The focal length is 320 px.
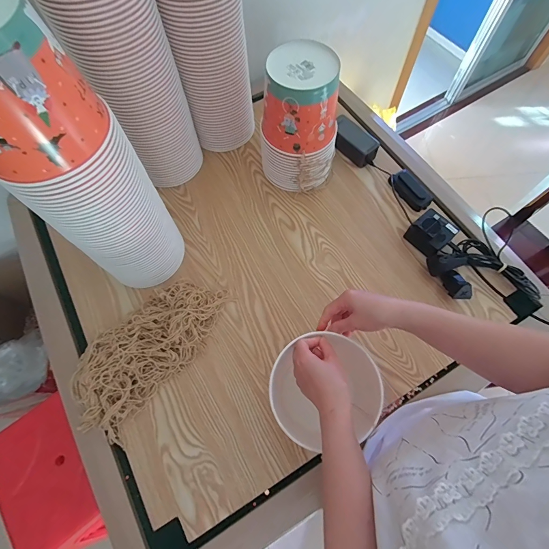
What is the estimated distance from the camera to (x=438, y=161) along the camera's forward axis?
1.85 meters

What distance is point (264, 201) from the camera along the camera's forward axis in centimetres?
74.8

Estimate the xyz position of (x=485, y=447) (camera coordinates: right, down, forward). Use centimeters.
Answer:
(18.9, 15.4, 28.7)

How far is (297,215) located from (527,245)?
2.933 feet

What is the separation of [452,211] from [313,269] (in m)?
0.36

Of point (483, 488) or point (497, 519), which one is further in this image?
point (483, 488)

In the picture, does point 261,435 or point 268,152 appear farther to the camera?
point 268,152

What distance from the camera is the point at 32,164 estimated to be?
13.75 inches

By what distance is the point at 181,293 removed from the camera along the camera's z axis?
2.043 feet

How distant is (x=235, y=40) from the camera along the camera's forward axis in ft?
2.02

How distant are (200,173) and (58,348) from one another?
48.6 cm

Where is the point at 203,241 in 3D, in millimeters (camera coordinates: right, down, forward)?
(-158, -72, 711)

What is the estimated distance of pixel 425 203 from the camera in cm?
71.8

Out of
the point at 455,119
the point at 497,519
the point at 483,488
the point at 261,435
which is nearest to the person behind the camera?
the point at 497,519

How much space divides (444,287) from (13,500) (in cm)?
100.5

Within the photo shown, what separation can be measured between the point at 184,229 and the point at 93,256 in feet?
0.70

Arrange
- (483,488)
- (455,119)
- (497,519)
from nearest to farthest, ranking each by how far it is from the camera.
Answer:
(497,519), (483,488), (455,119)

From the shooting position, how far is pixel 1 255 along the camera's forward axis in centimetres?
101.7

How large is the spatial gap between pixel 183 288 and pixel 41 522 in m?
0.58

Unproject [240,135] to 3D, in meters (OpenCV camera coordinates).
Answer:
(-0.083, -0.339, 0.784)

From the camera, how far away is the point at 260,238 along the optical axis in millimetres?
711

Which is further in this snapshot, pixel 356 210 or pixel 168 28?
pixel 356 210

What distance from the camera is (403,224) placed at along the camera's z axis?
720 millimetres
